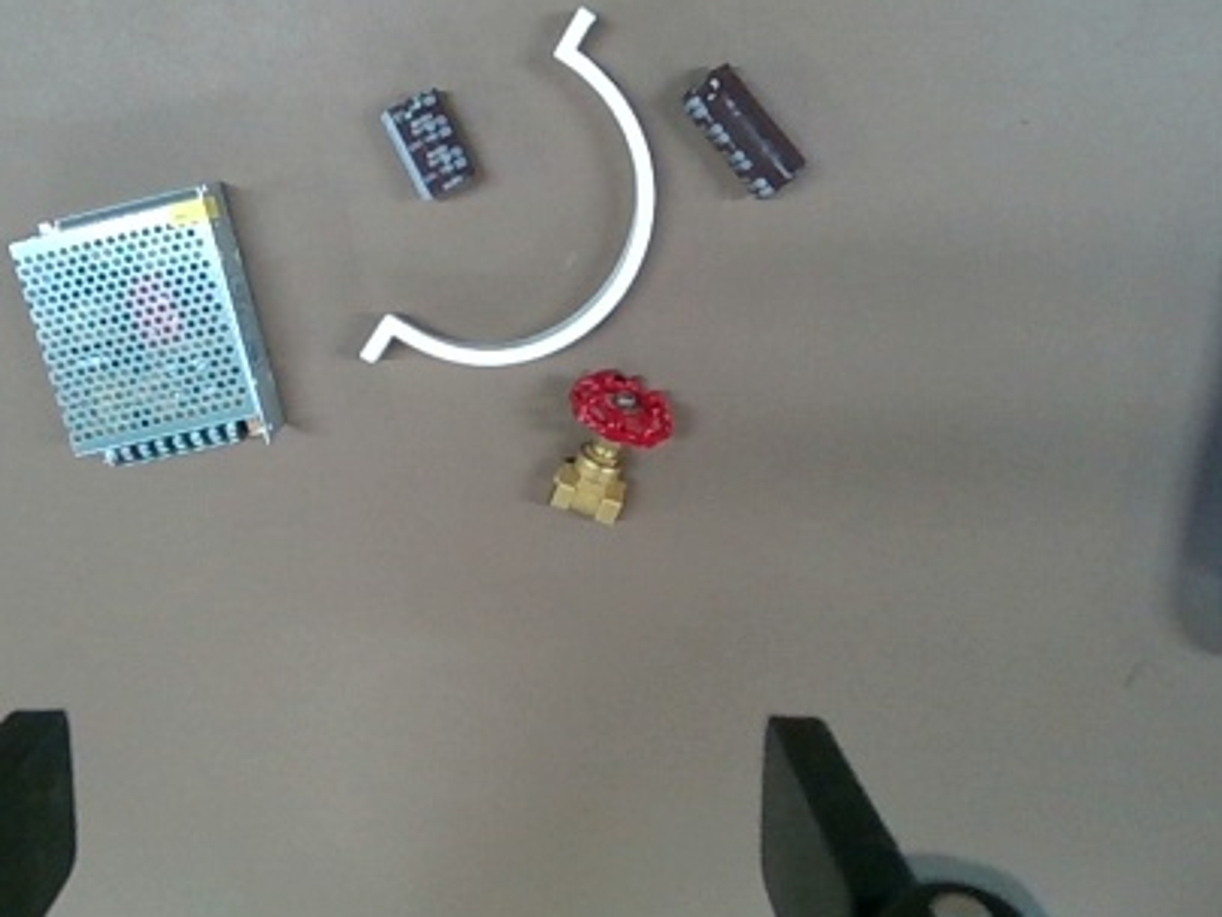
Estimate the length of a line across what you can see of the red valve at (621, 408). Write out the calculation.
Real size ≈ 5.1 cm
Edges: (573, 395), (672, 423)
Size in the image = √((672 - 573)² + (423 - 395)²) = 103 px
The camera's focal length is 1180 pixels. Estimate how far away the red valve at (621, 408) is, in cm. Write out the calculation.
Depth = focal length · real size / size in the image = 1180 · 5.1 / 103 = 58.4 cm
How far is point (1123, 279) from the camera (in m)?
0.577
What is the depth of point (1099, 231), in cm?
57.3
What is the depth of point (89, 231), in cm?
56.1
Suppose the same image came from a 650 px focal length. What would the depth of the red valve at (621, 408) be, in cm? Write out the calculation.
Depth = focal length · real size / size in the image = 650 · 5.1 / 103 = 32.2 cm
